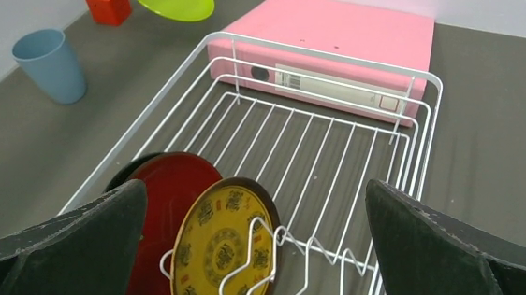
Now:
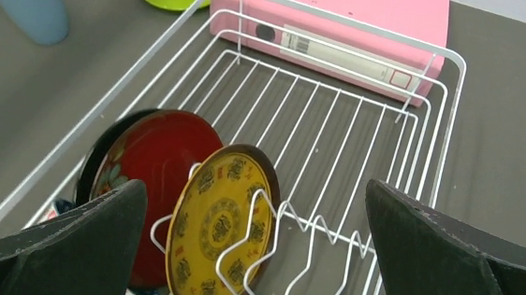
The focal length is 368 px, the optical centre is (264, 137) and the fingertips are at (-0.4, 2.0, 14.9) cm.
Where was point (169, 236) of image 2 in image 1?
[172, 264]
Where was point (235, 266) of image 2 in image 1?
[242, 292]
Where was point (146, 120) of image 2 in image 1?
[150, 163]
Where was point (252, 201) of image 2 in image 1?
[250, 228]
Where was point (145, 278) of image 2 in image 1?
out of view
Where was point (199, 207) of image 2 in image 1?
[201, 238]
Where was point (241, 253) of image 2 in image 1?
[248, 279]
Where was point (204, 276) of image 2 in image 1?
out of view
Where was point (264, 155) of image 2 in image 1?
[260, 186]
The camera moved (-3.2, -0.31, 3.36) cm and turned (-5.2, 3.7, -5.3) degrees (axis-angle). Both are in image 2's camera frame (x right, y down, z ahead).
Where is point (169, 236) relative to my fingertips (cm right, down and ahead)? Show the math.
Match in image 1: (172, 264)
Lens distortion: small
Without the rotation = (172, 264) rotated by (5.2, -3.7, 5.3) degrees = (139, 220)
Shift in x = 139 − 169 = -30 px
Pixels from centre = 139 − 264 = -125 px
Depth = (focal length × move right − pixels from centre × move ahead) ÷ shift = (368 × (-3.2) − (-125) × 3.36) ÷ (-30) = (-1177.6 − (-420)) ÷ (-30) = -757.6 ÷ (-30) = 25.3 cm
Right of the camera = (x − centre x) × depth ÷ focal length = (169 − 264) × 25.3 ÷ 368 = -6.5 cm
Down from the camera = (y − centre y) × depth ÷ focal length = (236 − 137) × 25.3 ÷ 368 = 6.8 cm
From the fingertips = (right, down, depth) − fingertips = (-6.5, 6.8, 25.3) − (-0.4, 2.0, 14.9) = (-6.1, 4.8, 10.4) cm
Between the fingers? no
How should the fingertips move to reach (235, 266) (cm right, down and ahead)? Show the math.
Match in image 1: (242, 292)
Lens distortion: small
Without the rotation = (242, 292) rotated by (5.2, -3.7, 5.3) degrees = (207, 251)
Shift in x = 207 − 235 = -28 px
Pixels from centre = 207 − 264 = -57 px
Depth = (focal length × move right − pixels from centre × move ahead) ÷ shift = (368 × (-3.2) − (-57) × 3.36) ÷ (-28) = (-1177.6 − (-191.52)) ÷ (-28) = -986.08 ÷ (-28) = 35.2 cm
Right of the camera = (x − centre x) × depth ÷ focal length = (235 − 264) × 35.2 ÷ 368 = -2.8 cm
Down from the camera = (y − centre y) × depth ÷ focal length = (266 − 137) × 35.2 ÷ 368 = 12.3 cm
From the fingertips = (right, down, depth) − fingertips = (-2.8, 12.3, 35.2) − (-0.4, 2.0, 14.9) = (-2.4, 10.3, 20.3) cm
Between the fingers? no
